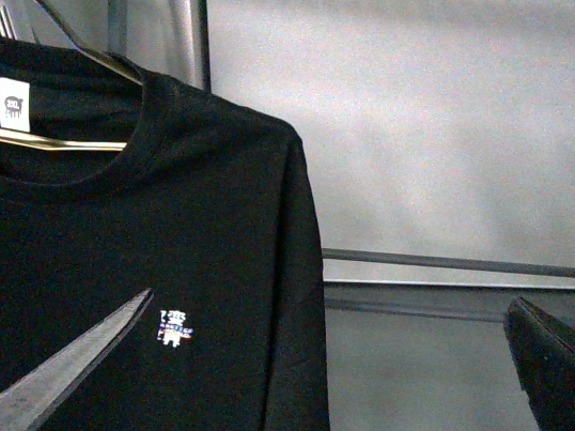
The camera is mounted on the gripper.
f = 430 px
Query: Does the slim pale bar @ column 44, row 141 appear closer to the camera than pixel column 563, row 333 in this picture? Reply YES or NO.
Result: NO
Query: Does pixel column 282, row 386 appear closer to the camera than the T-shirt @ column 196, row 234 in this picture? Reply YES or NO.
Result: NO
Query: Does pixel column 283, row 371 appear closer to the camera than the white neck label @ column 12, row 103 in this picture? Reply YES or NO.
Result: NO
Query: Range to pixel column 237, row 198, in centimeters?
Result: It's roughly 32.4 cm from the lens.
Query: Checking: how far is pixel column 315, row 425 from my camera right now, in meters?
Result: I'd say 0.386 m.
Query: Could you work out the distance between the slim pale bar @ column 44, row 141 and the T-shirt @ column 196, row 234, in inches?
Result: Best guess: 4.7 in.
